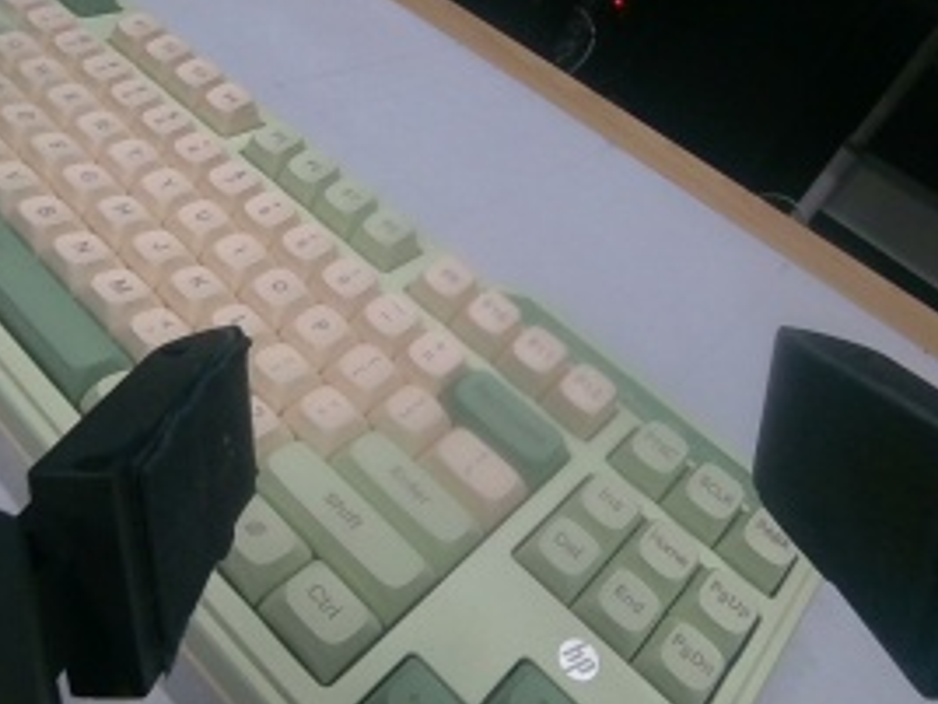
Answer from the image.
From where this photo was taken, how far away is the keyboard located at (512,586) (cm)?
Maybe 18.9 cm.
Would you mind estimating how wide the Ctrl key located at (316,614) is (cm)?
Somewhere near 2.2 cm.
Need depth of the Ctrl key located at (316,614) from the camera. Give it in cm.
Roughly 16.5 cm from the viewpoint.
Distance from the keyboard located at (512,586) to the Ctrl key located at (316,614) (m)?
Close to 0.051 m.
